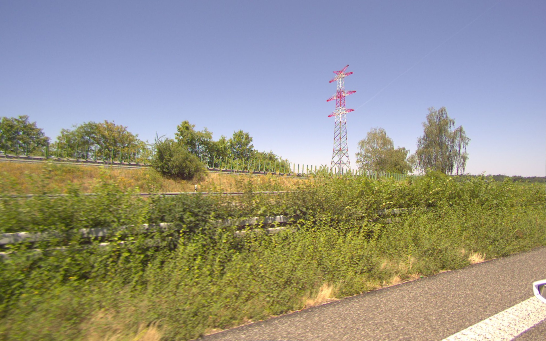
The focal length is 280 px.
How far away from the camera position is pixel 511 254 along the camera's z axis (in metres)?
5.30

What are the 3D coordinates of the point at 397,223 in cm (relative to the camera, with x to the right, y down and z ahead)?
(268, 107, 613)

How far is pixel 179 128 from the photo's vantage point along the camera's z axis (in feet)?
113

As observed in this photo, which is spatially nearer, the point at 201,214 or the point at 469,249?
the point at 201,214

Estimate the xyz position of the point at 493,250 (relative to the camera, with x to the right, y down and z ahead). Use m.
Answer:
(4.25, 1.45, 5.45)

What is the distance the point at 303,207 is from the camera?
15.8 feet

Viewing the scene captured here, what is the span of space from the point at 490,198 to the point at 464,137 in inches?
2018

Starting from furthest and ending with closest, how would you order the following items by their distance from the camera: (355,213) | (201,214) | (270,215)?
(355,213) → (270,215) → (201,214)

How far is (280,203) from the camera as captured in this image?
476 centimetres

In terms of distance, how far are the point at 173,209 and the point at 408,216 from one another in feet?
14.5

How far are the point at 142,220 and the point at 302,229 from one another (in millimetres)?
2330

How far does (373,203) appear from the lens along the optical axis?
560 cm

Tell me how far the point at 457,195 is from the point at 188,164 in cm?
2319

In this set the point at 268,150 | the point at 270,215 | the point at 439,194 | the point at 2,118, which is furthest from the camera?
the point at 268,150

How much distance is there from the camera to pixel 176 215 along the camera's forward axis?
3.85m

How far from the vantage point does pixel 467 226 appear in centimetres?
566

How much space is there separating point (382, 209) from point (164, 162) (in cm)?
2356

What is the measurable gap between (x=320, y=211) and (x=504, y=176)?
789cm

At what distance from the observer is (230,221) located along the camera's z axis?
4.29 m

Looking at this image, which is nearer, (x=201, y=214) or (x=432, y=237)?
(x=201, y=214)

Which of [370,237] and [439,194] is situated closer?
[370,237]

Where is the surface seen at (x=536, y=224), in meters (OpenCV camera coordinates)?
(6.45, 1.24, 6.90)

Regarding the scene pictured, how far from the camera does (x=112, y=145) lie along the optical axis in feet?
104
